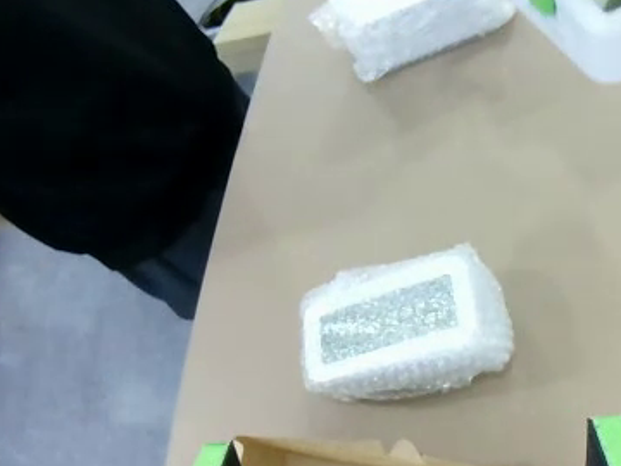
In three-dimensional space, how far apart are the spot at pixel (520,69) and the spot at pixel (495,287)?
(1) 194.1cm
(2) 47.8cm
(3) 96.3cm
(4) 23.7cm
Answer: (4)
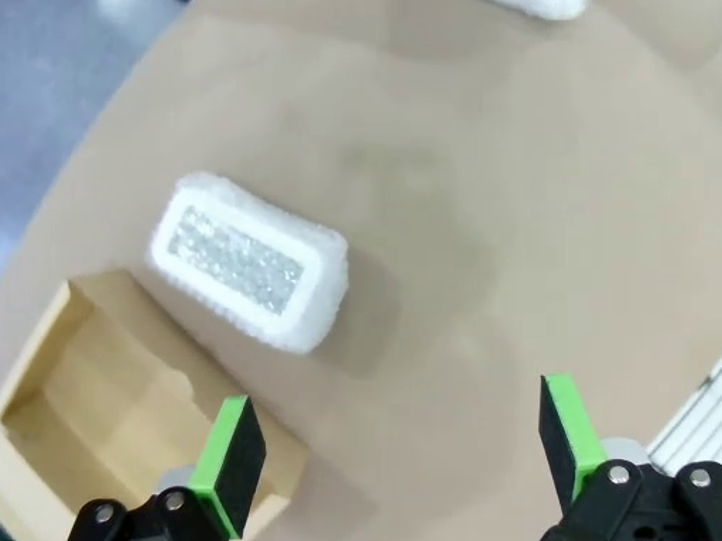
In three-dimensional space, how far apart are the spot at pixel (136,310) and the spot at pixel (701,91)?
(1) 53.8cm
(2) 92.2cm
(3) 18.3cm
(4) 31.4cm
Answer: (1)
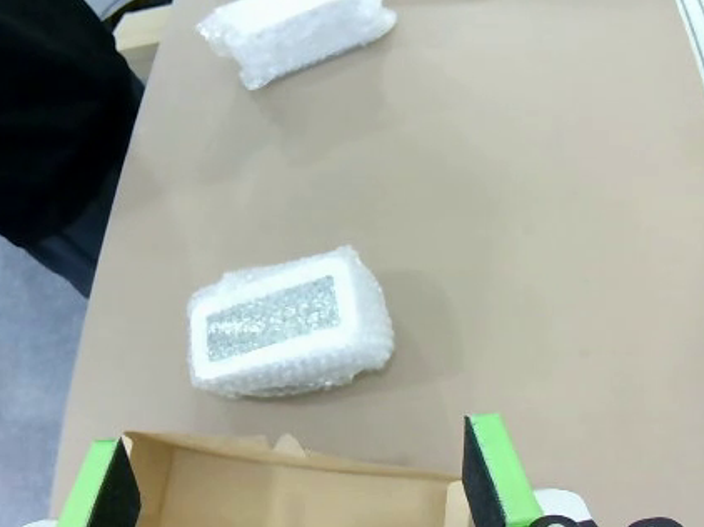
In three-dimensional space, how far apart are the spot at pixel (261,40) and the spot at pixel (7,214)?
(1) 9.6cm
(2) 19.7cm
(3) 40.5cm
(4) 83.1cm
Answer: (3)
